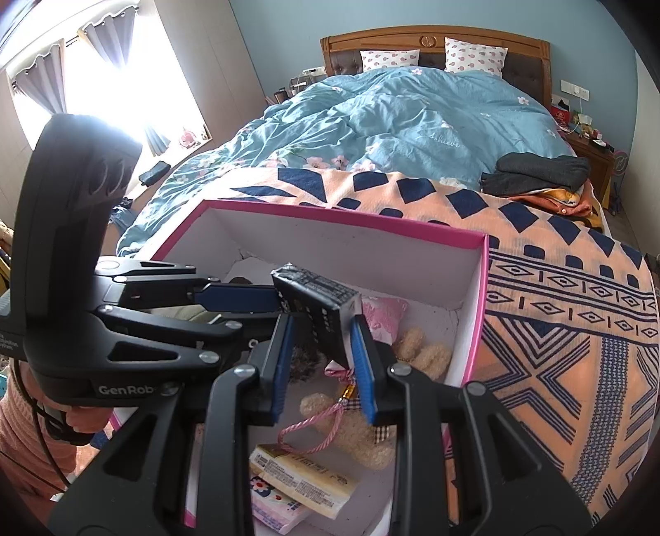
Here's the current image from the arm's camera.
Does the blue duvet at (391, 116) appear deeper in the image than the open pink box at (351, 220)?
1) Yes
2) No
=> 1)
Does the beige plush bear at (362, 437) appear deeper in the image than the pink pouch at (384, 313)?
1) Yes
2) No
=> 2)
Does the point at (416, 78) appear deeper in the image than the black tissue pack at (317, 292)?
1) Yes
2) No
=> 1)
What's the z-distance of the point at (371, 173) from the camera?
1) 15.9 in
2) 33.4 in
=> 1)
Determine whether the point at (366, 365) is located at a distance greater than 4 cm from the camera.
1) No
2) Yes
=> 2)
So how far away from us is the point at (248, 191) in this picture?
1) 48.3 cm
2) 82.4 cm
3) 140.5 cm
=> 1)
